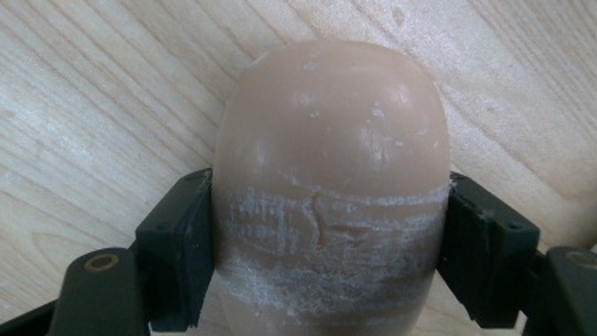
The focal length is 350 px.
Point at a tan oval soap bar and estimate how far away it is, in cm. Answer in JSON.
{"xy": [332, 162], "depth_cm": 6.7}
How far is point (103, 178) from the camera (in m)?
0.10
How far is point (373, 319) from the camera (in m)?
0.08
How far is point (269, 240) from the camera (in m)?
0.07
